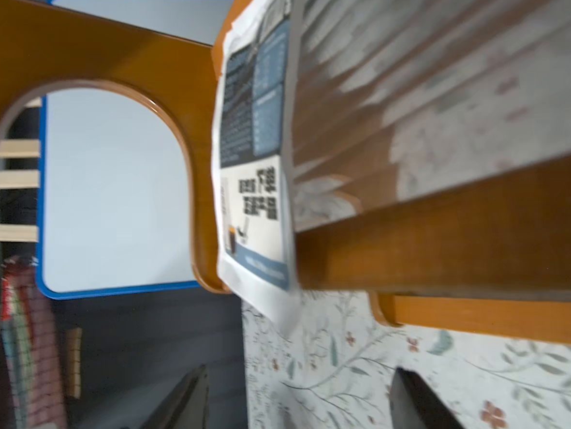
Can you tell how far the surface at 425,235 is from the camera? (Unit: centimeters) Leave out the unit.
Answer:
7.0
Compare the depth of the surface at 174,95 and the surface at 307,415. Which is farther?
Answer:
surface at 307,415
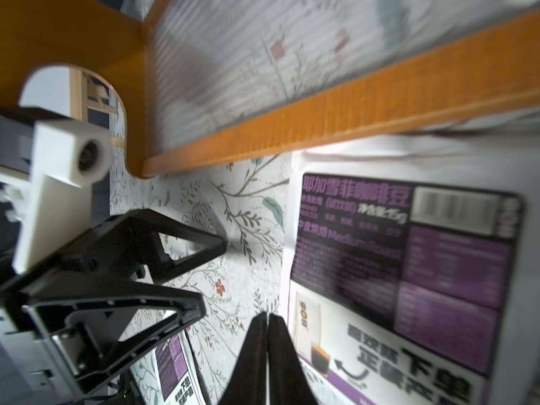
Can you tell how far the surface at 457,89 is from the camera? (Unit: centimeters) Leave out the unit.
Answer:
6.4
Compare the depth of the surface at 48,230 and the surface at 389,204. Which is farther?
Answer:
surface at 48,230
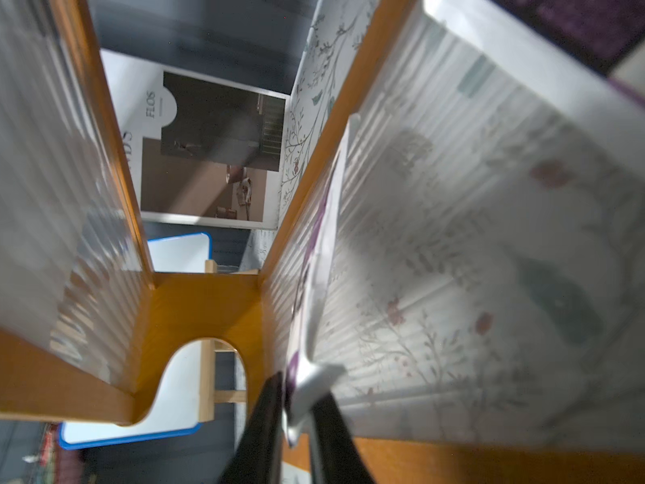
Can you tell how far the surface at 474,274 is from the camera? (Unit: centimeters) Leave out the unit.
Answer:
10.7
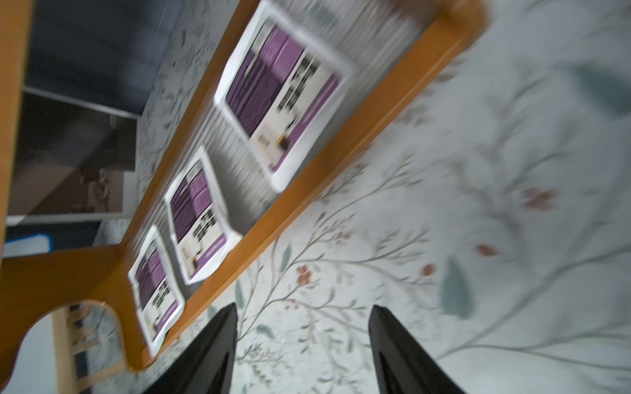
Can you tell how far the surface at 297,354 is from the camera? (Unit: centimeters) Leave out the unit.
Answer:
19.0
